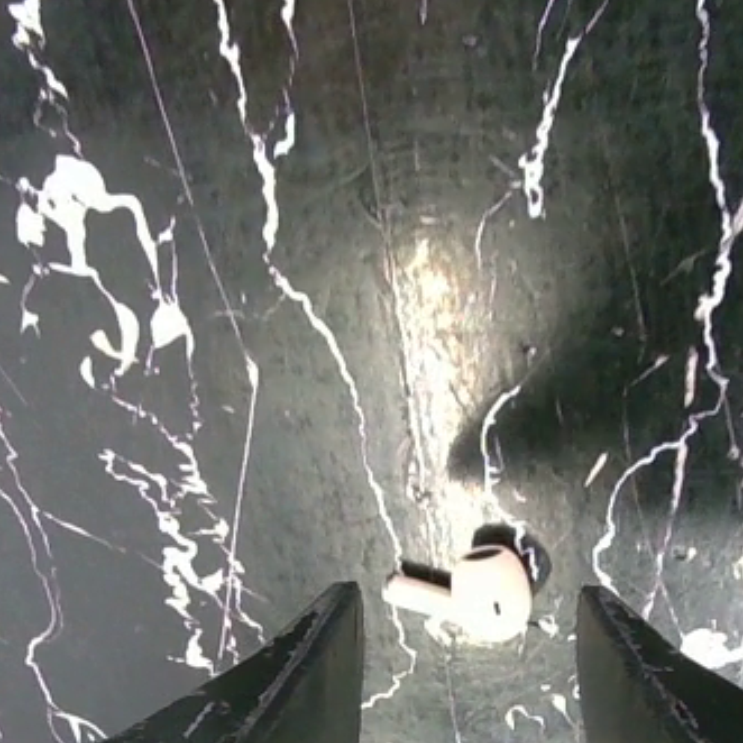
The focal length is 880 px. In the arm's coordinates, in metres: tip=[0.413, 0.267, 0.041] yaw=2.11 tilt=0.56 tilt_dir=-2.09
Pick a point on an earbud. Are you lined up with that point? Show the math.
Earbud: at (488, 600)
Spot straight below the gripper: (507, 536)
Gap right in the picture: about -0.003 m
Gap up in the picture: about -0.012 m
Picture right, in the arm's axes = (cos(yaw), sin(yaw)) = (cos(2.11), sin(2.11)) = (-0.513, 0.858)
Picture up, in the arm's axes = (-sin(yaw), cos(yaw)) = (-0.858, -0.513)
Move = gap right * picture right + gap up * picture up = -0.003 * (-0.513, 0.858) + (-0.012) * (-0.858, -0.513) = (0.012, 0.004) m
Goal = tip + move = (0.413, 0.267) + (0.012, 0.004) = (0.425, 0.271) m
Distance to move = sqrt(0.012^2 + 0.004^2) = 0.013 m
Lined up (within 0.02 m)? 0.013 < 0.02, so yes
